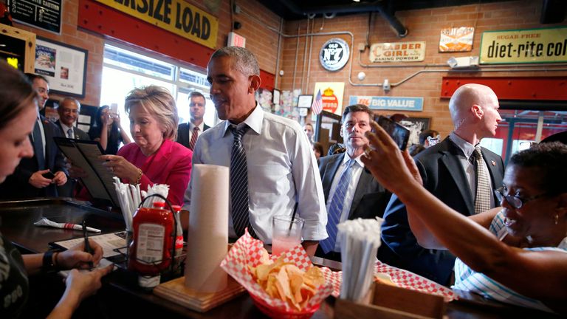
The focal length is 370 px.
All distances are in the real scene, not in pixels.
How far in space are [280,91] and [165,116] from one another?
585 cm

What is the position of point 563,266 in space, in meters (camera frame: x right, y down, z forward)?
(0.79, 0.30, 1.05)

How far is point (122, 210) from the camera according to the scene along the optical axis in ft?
4.20

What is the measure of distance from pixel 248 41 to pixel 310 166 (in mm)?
5635

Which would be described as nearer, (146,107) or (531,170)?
(531,170)

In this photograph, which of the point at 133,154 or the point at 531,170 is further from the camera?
the point at 133,154

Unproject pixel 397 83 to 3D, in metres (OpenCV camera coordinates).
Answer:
(2.10, -1.40, 6.82)

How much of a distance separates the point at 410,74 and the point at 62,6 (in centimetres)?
543

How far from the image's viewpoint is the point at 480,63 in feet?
20.1

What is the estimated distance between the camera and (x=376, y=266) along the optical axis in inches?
54.1

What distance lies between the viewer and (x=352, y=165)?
2750 mm

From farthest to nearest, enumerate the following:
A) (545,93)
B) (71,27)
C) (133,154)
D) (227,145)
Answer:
1. (545,93)
2. (71,27)
3. (133,154)
4. (227,145)

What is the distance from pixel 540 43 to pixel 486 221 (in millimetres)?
5587

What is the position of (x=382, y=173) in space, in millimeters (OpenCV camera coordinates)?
(284, 42, 1066)

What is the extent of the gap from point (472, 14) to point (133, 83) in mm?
5566

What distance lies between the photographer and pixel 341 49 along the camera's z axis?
7359 mm

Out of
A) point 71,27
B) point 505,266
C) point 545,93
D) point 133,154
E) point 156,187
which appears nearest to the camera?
point 505,266

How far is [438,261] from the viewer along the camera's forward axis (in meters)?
2.14

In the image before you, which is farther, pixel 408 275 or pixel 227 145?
pixel 227 145

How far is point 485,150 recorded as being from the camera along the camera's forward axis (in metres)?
2.52

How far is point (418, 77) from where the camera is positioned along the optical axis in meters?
6.67

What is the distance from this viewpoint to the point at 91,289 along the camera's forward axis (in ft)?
3.68

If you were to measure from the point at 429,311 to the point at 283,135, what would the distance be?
117 centimetres
